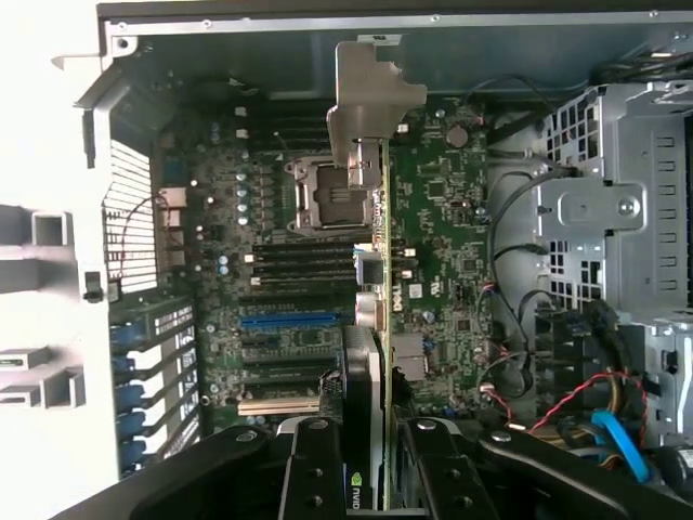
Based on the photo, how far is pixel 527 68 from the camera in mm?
352

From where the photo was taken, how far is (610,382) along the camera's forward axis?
1.084 feet

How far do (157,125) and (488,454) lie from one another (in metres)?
0.34

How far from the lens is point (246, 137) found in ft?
1.27

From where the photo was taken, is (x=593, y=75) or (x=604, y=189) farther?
(x=593, y=75)

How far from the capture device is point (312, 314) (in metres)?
0.41

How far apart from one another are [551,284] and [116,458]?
0.40m

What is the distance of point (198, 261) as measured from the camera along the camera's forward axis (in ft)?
1.31

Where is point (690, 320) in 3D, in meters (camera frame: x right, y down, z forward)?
(0.243, 0.039, 0.298)

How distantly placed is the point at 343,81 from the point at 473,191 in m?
0.31

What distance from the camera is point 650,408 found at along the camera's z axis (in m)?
0.35

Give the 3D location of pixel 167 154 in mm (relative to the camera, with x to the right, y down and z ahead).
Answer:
(-165, -103, 393)

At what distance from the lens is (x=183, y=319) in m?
0.37

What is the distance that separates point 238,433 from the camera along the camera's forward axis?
9.9 centimetres

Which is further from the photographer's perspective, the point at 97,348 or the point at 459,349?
the point at 459,349

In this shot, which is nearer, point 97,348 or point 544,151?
point 97,348

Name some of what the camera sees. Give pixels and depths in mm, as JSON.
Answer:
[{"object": "silver bracket", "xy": [366, 91], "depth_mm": 125}, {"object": "gpu", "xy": [373, 356], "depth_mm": 136}, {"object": "processor socket", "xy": [324, 195], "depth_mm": 404}, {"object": "metal drive cage", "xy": [612, 206], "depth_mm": 335}]

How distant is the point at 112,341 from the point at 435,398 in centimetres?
29.0
